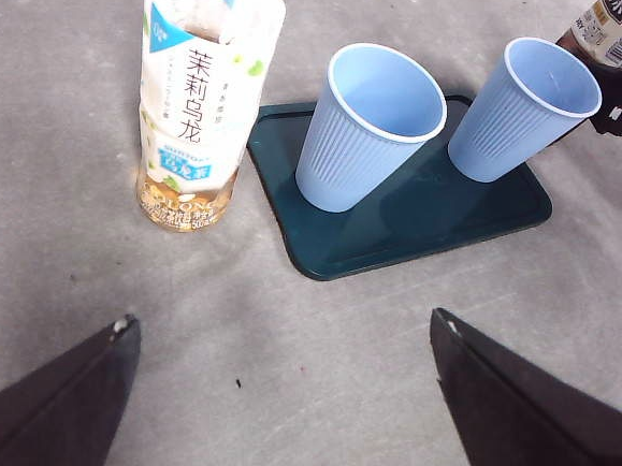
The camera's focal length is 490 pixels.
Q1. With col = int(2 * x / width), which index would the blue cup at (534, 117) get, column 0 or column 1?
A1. Column 1

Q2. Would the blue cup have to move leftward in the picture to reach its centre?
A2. Yes

